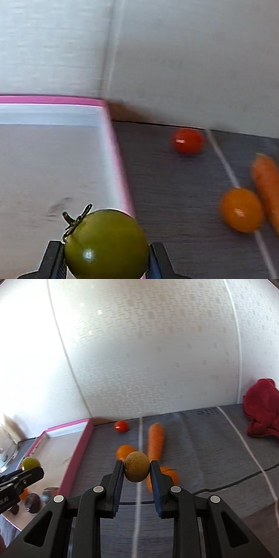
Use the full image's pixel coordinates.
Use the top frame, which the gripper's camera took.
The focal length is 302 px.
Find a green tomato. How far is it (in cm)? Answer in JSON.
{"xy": [105, 249], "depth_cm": 10.3}
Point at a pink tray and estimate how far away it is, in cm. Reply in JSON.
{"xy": [19, 99], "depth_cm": 27.9}
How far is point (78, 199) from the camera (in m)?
0.234
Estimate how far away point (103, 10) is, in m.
0.236
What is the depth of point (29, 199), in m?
0.227
